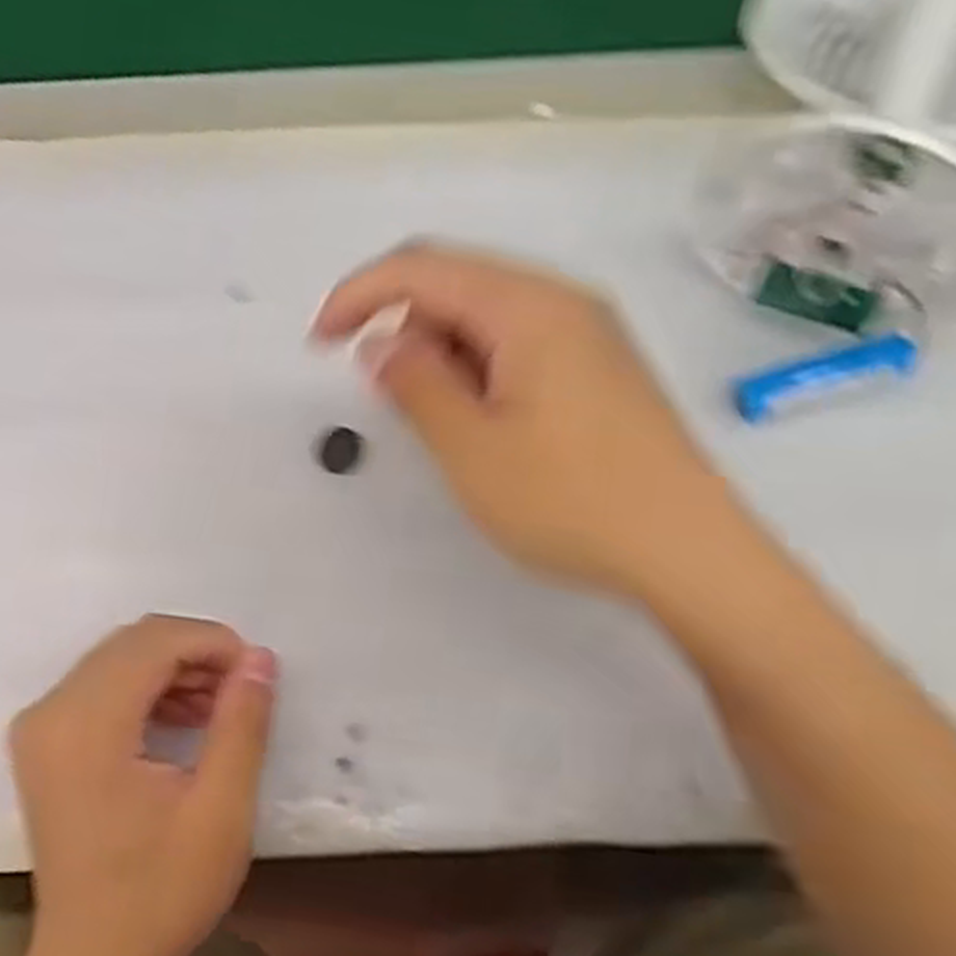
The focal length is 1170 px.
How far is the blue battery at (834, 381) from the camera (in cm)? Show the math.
Edge pixels: (732, 406), (919, 346)
Physical span: about 7.7 cm
Apparent span = sqrt((919 - 732)^2 + (406 - 346)^2) = 196 px
Distance = focal length * physical span / apparent span = 1170 * 7.7 / 196 = 46.0 cm
